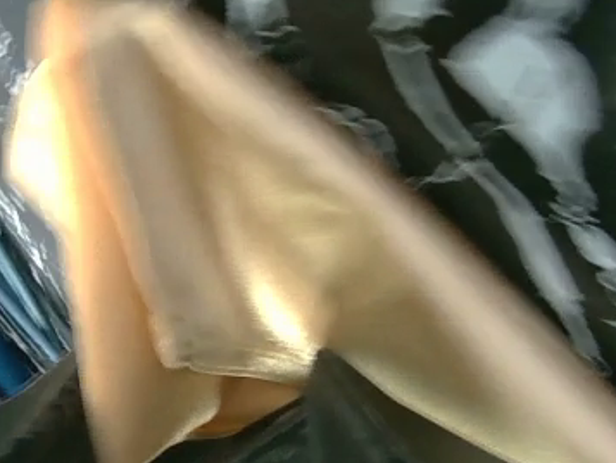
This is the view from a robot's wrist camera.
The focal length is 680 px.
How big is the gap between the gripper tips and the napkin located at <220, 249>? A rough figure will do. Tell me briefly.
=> The gap between the jaw tips and the napkin located at <220, 249> is about 3 cm.
